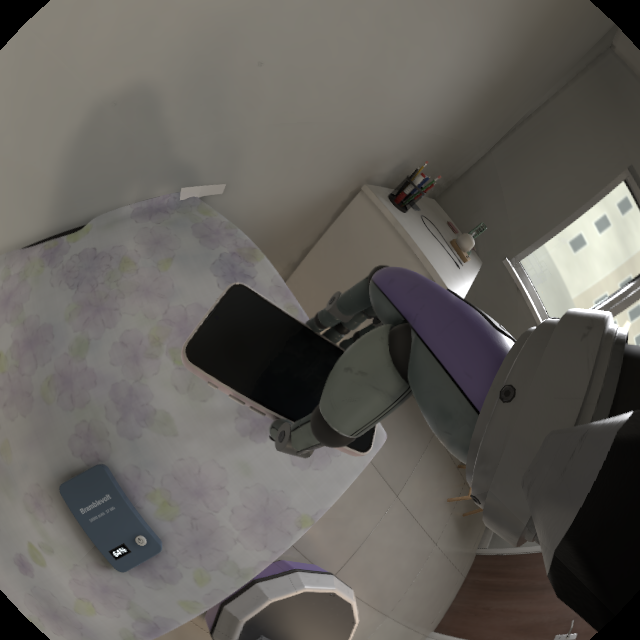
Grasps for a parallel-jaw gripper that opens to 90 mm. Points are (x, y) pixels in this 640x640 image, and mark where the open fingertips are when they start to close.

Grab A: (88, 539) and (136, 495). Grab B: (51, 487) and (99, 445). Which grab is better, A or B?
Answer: A

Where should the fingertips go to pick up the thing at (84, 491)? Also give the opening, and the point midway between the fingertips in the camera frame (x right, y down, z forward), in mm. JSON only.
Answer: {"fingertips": [[82, 533], [141, 500]], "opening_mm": 90, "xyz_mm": [-210, 199, 131]}

